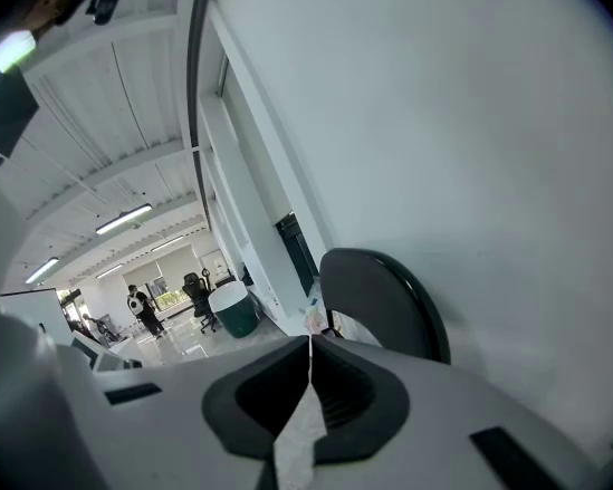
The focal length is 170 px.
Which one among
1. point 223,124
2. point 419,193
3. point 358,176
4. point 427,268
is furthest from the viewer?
point 223,124

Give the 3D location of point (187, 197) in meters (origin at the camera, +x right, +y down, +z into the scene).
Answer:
(-2.814, -1.160, 3.457)

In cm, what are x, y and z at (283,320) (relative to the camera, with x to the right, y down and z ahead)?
(-22.9, 73.4, 153.2)

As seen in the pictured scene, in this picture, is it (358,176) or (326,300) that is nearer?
(358,176)

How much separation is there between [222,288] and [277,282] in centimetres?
223.7

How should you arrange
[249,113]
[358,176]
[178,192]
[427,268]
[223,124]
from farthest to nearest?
[178,192] → [223,124] → [249,113] → [358,176] → [427,268]

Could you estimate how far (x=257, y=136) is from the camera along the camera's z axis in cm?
96.7

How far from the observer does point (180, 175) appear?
8.627 feet

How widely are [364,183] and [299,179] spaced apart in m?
0.222

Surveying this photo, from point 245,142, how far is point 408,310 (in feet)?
4.756

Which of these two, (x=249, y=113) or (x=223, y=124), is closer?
(x=249, y=113)

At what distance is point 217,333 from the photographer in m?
2.597

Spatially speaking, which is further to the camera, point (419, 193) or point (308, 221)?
point (308, 221)

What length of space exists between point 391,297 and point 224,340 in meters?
2.817

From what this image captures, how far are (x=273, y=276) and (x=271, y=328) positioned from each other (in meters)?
1.242

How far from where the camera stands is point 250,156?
1171 millimetres

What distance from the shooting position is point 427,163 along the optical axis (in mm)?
212

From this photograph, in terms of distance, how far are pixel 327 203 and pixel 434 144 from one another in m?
0.295

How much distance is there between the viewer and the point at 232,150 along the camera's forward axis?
1247mm

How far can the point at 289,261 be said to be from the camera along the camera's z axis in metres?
1.372

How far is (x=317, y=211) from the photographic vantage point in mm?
496

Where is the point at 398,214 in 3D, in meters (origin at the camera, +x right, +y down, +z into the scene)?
(0.170, -0.057, 0.290)

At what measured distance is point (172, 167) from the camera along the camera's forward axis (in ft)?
7.487
